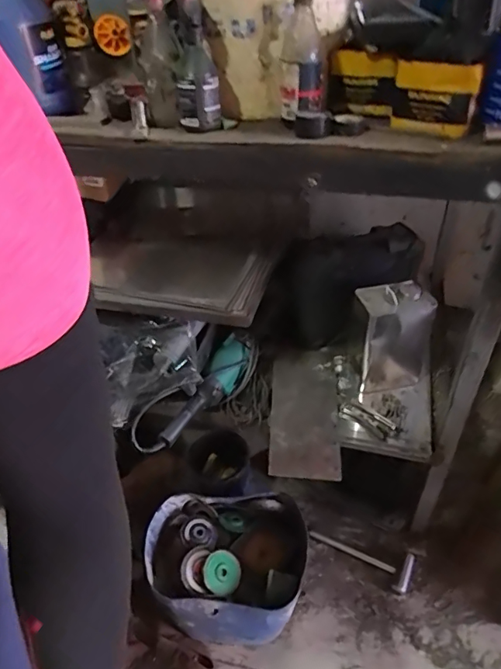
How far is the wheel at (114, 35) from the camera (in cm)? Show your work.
Edges: (112, 13), (112, 57)
Real size ≈ 7.5 cm
Size in the image = 57 - 13 = 44 px
Focal length ≈ 490 px
Depth = focal length · real size / size in the image = 490 · 7.5 / 44 = 83.5 cm
